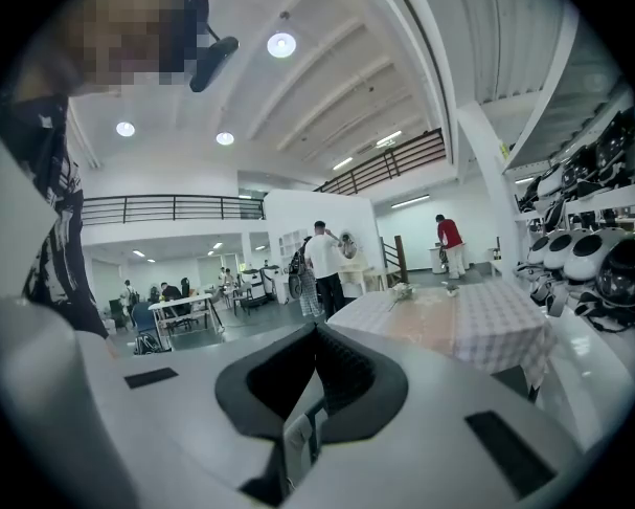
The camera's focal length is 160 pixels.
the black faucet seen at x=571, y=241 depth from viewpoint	not in this picture
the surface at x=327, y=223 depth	3.60 meters
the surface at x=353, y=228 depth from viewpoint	3.17 meters
